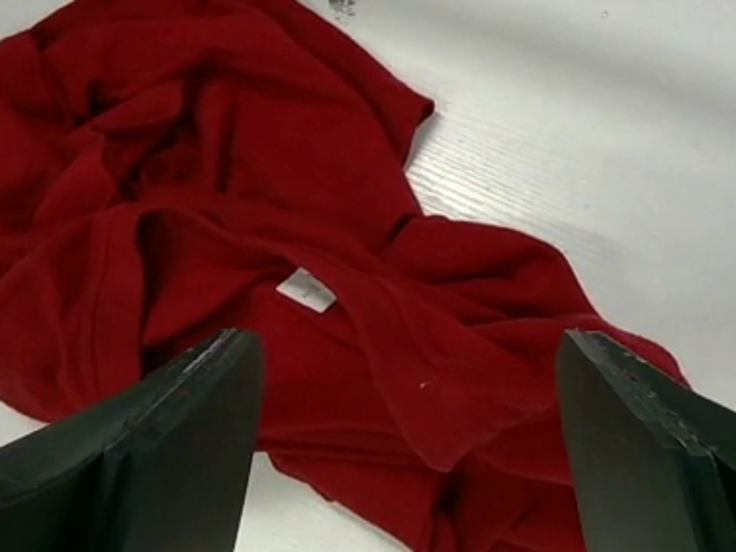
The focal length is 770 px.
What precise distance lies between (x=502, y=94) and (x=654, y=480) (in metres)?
0.323

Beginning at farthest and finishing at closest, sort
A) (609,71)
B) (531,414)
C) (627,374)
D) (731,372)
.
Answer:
(609,71) > (731,372) > (531,414) > (627,374)

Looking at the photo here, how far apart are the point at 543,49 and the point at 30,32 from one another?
0.282m

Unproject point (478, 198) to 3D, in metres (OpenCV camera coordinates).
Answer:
(0.055, -0.038, 0.379)

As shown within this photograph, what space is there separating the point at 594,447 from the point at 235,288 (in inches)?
9.14

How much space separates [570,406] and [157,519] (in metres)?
0.077

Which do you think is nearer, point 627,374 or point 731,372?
point 627,374

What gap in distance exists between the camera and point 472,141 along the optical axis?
15.20 inches

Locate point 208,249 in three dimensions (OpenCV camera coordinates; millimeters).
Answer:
(-69, -12, 338)

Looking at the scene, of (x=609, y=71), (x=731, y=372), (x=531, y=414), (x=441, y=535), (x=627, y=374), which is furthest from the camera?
(x=609, y=71)

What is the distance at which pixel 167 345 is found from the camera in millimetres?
341

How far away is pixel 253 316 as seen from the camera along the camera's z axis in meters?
0.334

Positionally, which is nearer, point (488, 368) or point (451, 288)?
point (488, 368)

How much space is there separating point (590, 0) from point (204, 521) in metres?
0.356

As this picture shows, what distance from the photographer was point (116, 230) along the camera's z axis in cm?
33.5

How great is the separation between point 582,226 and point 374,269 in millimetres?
114

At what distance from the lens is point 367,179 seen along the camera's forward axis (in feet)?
1.222

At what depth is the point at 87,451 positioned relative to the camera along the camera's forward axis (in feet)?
0.287

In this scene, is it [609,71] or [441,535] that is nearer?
[441,535]

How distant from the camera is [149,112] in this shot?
0.395 m

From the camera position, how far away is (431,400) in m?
0.241

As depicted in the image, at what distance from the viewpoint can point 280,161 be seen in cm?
38.8

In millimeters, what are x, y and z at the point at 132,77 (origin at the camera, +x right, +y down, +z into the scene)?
(-123, -104, 404)
